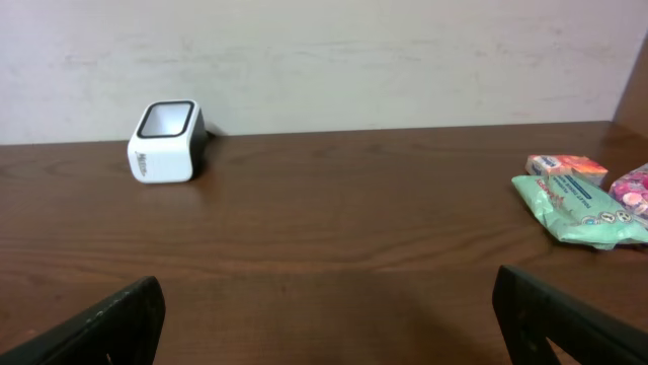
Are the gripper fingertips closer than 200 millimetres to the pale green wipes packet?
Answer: No
